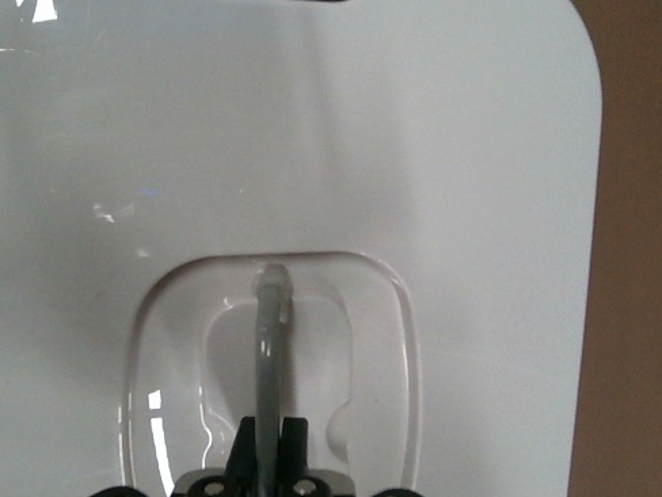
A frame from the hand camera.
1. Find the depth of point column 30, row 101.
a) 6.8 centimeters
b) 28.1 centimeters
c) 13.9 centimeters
c
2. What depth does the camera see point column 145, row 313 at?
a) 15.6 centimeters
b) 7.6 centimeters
a
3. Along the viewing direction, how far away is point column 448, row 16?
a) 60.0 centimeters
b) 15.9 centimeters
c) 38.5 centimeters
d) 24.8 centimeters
b
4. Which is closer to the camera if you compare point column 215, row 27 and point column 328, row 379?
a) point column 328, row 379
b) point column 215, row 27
b
